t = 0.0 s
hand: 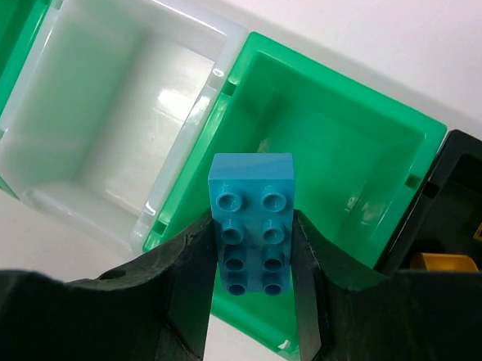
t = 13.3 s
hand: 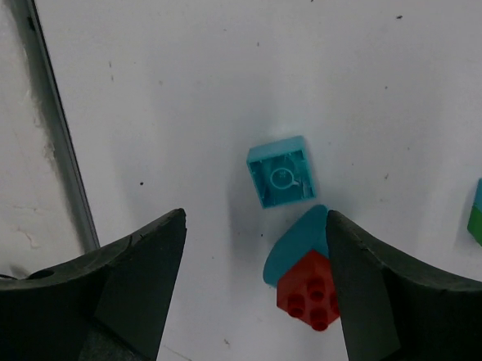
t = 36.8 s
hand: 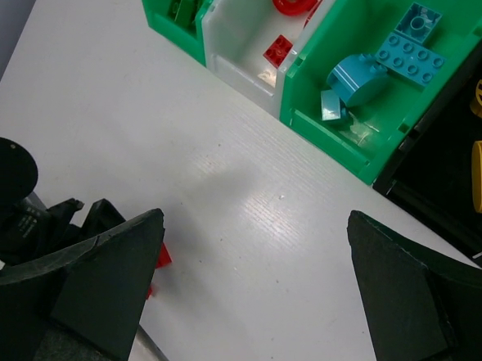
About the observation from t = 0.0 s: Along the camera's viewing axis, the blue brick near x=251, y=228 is 125 millimeters out.
